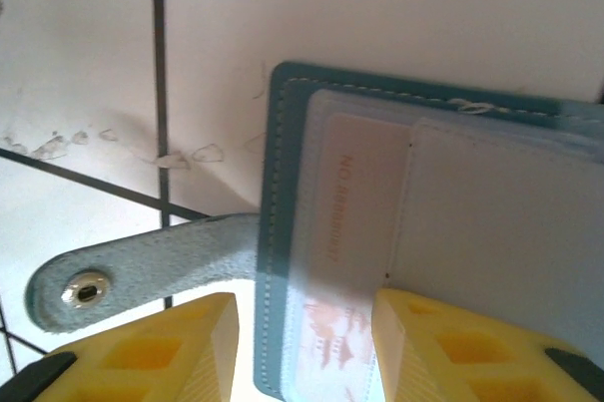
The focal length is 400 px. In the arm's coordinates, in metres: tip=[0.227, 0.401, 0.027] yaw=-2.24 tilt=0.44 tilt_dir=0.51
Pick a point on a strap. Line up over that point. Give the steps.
Strap: pixel (149, 267)
Spot straight below the gripper: (321, 290)
Gap right in the picture ≈ -0.038 m
Gap up in the picture ≈ 0.008 m
Picture right, in the arm's axes = (cos(yaw), sin(yaw)) = (cos(-2.24), sin(-2.24)) = (-0.620, -0.784)
Picture up, in the arm's axes = (-sin(yaw), cos(yaw)) = (0.784, -0.620)
Move = gap right × picture right + gap up × picture up = -0.038 × (-0.620, -0.784) + 0.008 × (0.784, -0.620) = (0.030, 0.025) m
Goal = tip + move = (0.227, 0.401) + (0.030, 0.025) = (0.257, 0.426) m
Length of the move = √(0.030² + 0.025²) = 0.039 m
Lined up before the move (within 0.02 m)? 0.039 ≥ 0.02, so no
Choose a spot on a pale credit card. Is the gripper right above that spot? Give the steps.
Pale credit card: pixel (343, 222)
Spot straight below the gripper: (321, 290)
Gap right in the picture ≈ 0.006 m
Gap up in the picture ≈ 0.020 m
Picture right, in the arm's axes = (cos(yaw), sin(yaw)) = (cos(-2.24), sin(-2.24)) = (-0.620, -0.784)
Picture up, in the arm's axes = (-sin(yaw), cos(yaw)) = (0.784, -0.620)
Move = gap right × picture right + gap up × picture up = 0.006 × (-0.620, -0.784) + 0.020 × (0.784, -0.620) = (0.012, -0.017) m
Goal = tip + move = (0.227, 0.401) + (0.012, -0.017) = (0.239, 0.384) m
Length of the move = √(0.012² + (-0.017)²) = 0.021 m
Lined up (within 0.02 m)? 0.021 ≥ 0.02, so no
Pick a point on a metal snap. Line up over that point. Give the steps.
Metal snap: pixel (84, 291)
Spot straight below the gripper: (321, 290)
Gap right in the picture ≈ -0.046 m
Gap up in the picture ≈ 0.007 m
Picture right, in the arm's axes = (cos(yaw), sin(yaw)) = (cos(-2.24), sin(-2.24)) = (-0.620, -0.784)
Picture up, in the arm's axes = (-sin(yaw), cos(yaw)) = (0.784, -0.620)
Move = gap right × picture right + gap up × picture up = -0.046 × (-0.620, -0.784) + 0.007 × (0.784, -0.620) = (0.034, 0.032) m
Goal = tip + move = (0.227, 0.401) + (0.034, 0.032) = (0.261, 0.433) m
Length of the move = √(0.034² + 0.032²) = 0.047 m
Lined up before the move (within 0.02 m)? 0.047 ≥ 0.02, so no
